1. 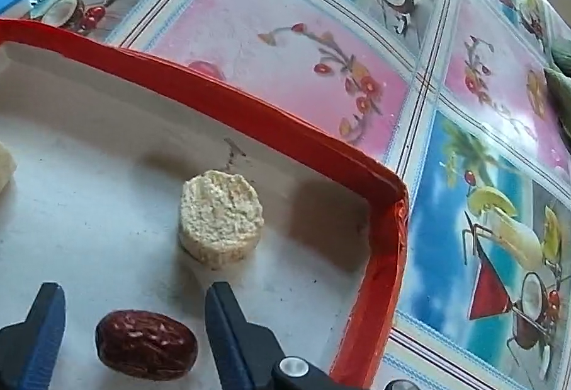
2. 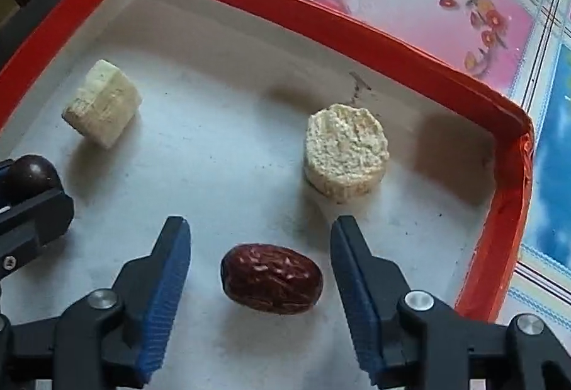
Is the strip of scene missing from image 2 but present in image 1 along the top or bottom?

top

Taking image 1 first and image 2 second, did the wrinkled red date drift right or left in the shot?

right

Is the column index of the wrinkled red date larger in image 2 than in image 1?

yes

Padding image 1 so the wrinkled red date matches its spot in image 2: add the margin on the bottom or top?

bottom

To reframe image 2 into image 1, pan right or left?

right

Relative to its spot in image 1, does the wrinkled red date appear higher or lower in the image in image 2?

higher

